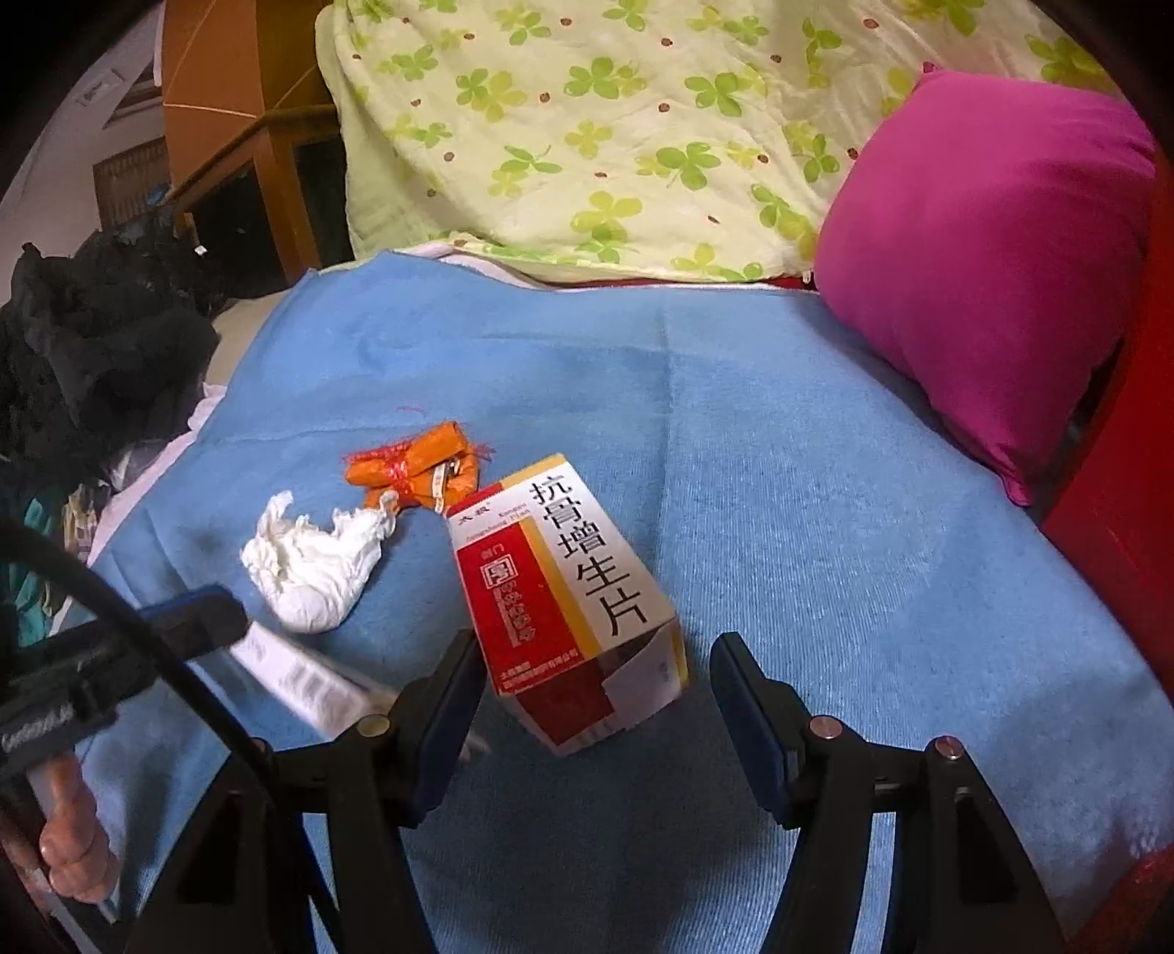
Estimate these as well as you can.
### For a two-finger grasp, how wide is the red box seen at column 566, row 602?
4.5 centimetres

### what is distance of the red box seen at column 566, row 602 to the camera
10.9 centimetres

